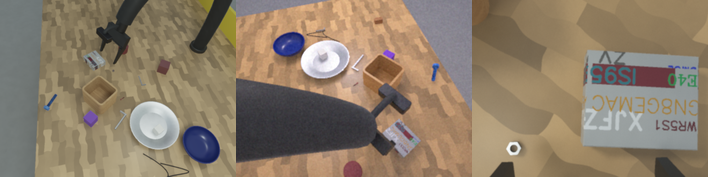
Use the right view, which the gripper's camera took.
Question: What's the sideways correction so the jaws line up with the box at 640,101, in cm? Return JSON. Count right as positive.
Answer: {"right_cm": 4.1}

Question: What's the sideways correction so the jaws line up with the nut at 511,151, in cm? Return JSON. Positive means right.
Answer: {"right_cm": -5.7}

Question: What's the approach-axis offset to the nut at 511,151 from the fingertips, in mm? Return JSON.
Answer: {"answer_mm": 38}

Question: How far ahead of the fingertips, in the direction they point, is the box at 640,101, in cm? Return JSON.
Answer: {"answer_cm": 3.5}

